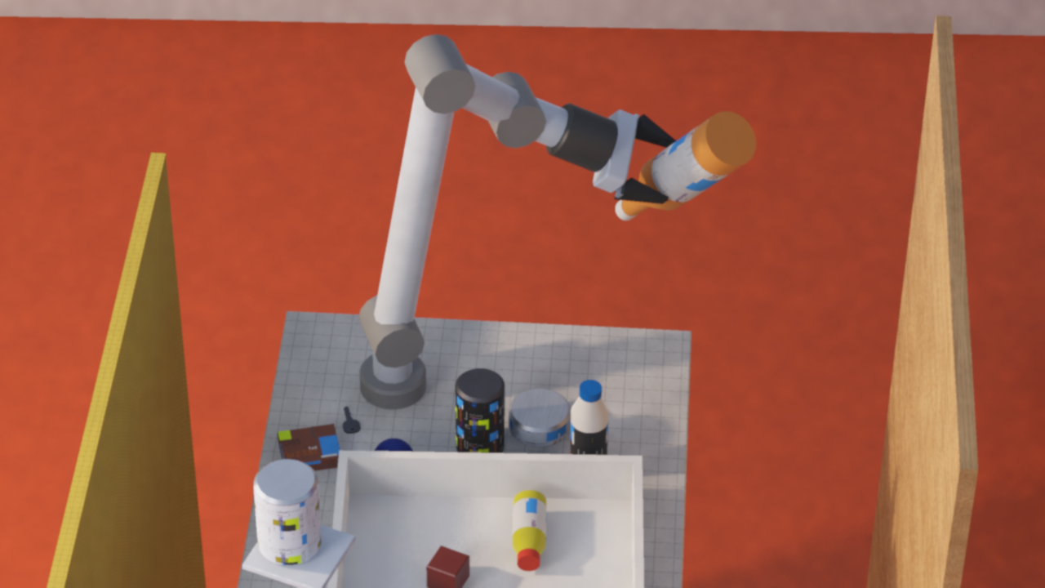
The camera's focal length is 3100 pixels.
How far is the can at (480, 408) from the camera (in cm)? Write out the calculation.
Real size: about 11.6 cm
Opposite edges: (480, 368), (480, 452)
Size in the image = 452 - 368 = 84 px
Depth = focal length * real size / size in the image = 3100 * 11.6 / 84 = 428.1 cm
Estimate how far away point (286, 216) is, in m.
5.991
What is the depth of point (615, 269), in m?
5.883
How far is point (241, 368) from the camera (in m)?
5.678
